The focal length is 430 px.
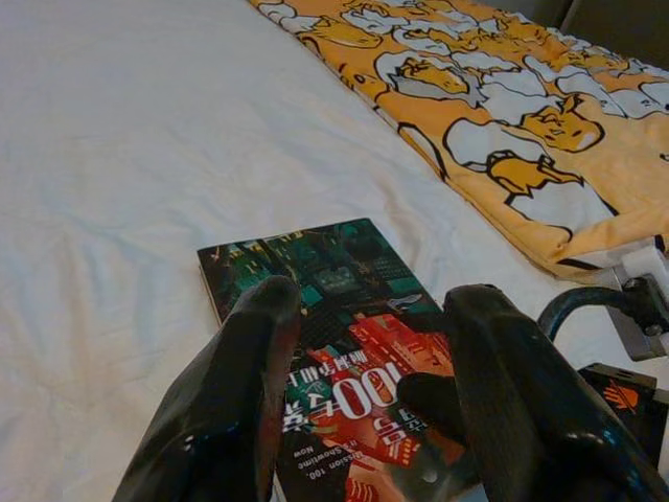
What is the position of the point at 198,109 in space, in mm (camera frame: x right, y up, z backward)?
(-158, 164, -489)

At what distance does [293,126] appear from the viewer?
19.53 inches

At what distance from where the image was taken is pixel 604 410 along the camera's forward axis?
2.43 inches

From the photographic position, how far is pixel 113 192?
35.2cm

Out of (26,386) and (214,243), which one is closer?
(26,386)

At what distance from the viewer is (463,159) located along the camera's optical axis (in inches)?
18.93

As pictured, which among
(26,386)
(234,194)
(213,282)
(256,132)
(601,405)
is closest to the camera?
(601,405)

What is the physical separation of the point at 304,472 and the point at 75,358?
0.143m

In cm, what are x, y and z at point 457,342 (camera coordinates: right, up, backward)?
(2.7, -2.0, -9.6)

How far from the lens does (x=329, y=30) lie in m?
0.770

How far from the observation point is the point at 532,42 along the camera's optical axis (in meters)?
0.971

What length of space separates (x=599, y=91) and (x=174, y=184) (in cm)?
74.1

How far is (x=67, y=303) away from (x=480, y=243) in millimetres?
323

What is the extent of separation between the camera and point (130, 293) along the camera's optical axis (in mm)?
279

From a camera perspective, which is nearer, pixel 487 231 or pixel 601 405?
pixel 601 405

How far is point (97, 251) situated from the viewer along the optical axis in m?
0.301

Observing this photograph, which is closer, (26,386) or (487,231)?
(26,386)

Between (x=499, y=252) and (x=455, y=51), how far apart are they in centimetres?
58.8

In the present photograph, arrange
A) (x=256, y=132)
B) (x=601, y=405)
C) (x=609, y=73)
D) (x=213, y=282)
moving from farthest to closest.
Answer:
(x=609, y=73)
(x=256, y=132)
(x=213, y=282)
(x=601, y=405)

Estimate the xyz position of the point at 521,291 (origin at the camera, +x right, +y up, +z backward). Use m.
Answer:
(0.151, -0.031, -0.349)

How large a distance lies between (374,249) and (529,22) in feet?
3.484

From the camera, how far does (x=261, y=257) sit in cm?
31.2

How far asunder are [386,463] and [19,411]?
7.32 inches
